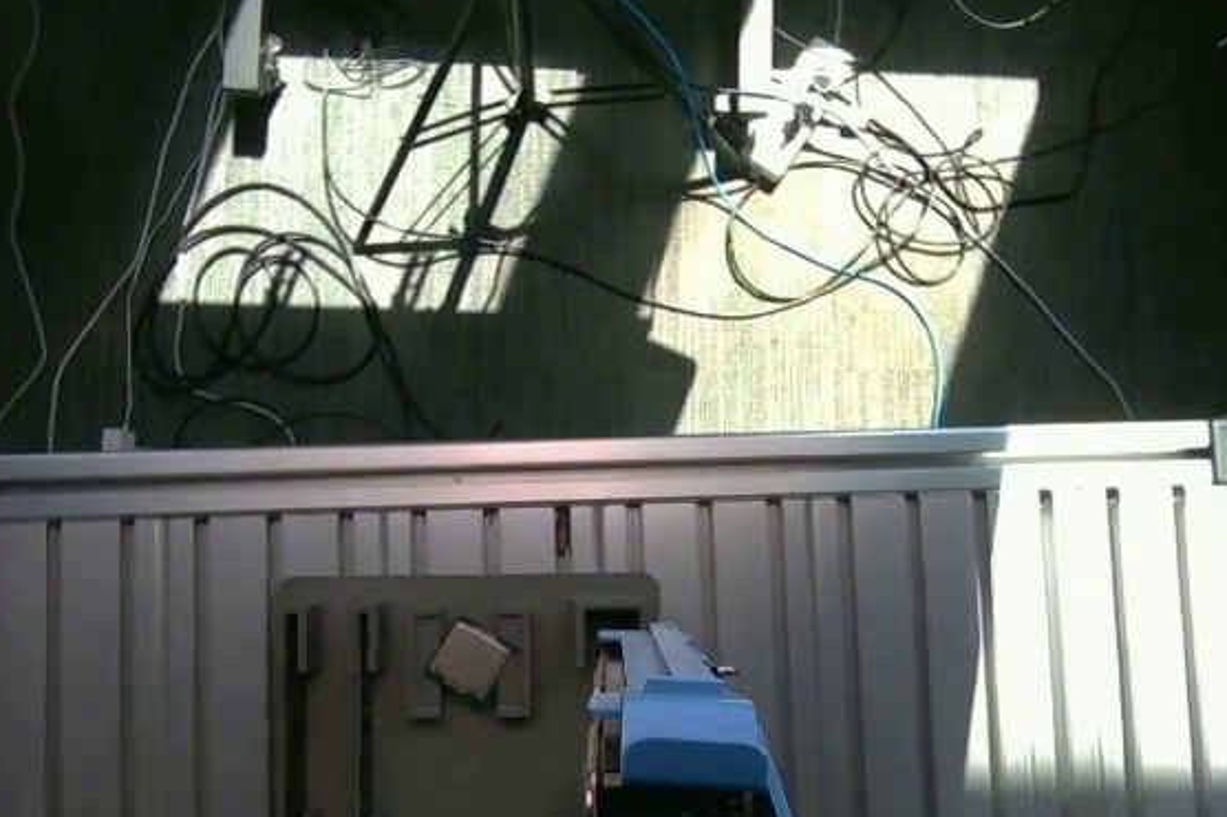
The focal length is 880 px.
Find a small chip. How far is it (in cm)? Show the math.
Location: (471, 656)
Endpoints: (452, 690), (487, 631)
Apparent span = √((487 − 452)² + (690 − 631)²) = 69 px
Physical span ≈ 3.6 cm
Depth = focal length × physical span ÷ apparent span = 880 × 3.6 ÷ 69 = 45.9 cm
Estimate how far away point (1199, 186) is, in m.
1.398
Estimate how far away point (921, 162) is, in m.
1.397
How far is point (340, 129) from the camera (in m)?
1.356
